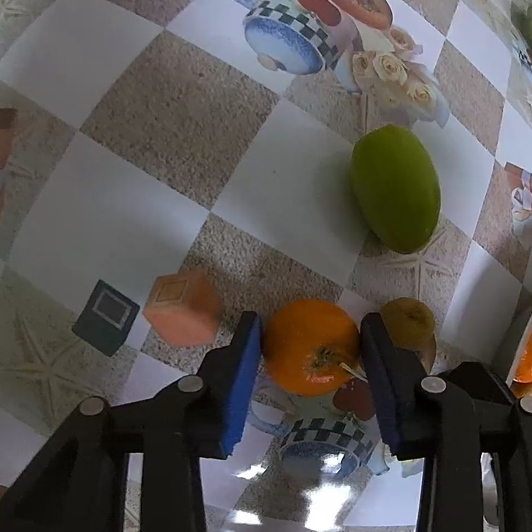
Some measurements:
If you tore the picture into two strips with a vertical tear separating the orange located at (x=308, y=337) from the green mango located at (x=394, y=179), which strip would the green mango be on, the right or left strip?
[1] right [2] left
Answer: [1]
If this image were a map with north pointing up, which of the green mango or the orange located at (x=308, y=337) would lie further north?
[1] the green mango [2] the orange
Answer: [1]
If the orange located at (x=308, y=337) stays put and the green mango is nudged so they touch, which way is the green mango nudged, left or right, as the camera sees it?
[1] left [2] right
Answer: [1]
